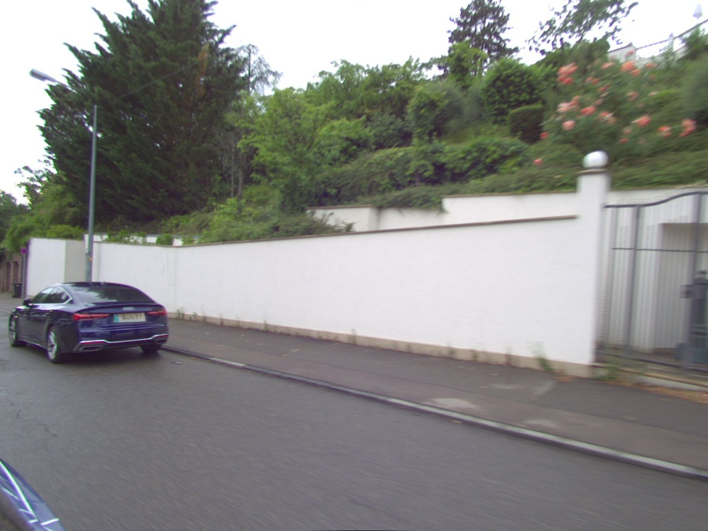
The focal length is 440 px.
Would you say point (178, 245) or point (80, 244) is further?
point (80, 244)

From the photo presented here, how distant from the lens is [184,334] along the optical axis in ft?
34.8

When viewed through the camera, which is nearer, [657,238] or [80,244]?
[657,238]

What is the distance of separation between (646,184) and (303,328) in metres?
7.24

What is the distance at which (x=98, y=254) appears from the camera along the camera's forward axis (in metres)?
19.1

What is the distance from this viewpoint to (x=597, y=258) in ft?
20.3

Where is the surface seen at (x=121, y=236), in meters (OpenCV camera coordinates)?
(-10.07, -1.23, 19.40)

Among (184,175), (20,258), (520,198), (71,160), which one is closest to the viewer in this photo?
(520,198)

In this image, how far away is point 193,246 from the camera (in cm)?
1360

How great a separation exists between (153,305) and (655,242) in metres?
8.69

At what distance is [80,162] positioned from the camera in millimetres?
20054

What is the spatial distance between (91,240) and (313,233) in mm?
13312

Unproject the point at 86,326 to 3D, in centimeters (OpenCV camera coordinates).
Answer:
(-441, 97, 740)

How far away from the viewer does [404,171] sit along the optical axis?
1173 cm

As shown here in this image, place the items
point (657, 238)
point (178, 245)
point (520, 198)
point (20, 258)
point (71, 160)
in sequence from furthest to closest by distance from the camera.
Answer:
point (20, 258) → point (71, 160) → point (178, 245) → point (520, 198) → point (657, 238)

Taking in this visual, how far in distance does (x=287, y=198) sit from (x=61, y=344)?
815 cm

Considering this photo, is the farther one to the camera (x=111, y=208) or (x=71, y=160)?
(x=111, y=208)

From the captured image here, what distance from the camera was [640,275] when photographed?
6.00 metres

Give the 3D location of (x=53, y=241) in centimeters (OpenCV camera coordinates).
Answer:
(-1592, -126, 2376)

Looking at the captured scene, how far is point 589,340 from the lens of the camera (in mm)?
6165

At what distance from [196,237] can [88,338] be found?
7924 millimetres

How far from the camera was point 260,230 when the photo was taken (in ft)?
37.8

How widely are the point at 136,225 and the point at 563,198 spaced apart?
804 inches
